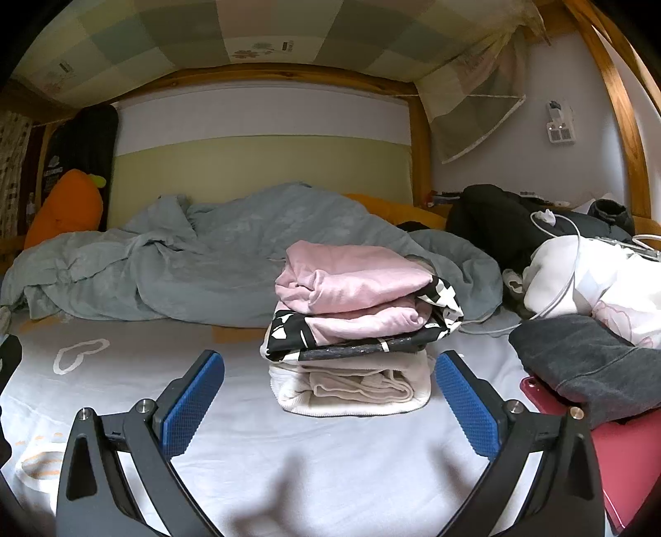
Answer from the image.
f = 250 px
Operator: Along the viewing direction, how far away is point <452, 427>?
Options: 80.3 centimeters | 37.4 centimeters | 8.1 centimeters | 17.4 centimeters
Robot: 17.4 centimeters
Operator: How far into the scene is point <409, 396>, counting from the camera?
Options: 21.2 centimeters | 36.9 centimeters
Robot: 21.2 centimeters
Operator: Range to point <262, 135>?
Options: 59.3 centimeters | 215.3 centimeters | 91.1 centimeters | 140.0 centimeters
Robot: 91.1 centimeters
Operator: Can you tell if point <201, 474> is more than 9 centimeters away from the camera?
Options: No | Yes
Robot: Yes
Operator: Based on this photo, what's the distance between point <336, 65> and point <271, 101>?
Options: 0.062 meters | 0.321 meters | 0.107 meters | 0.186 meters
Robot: 0.321 meters
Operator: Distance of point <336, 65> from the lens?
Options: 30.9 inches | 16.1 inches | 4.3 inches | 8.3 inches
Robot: 30.9 inches
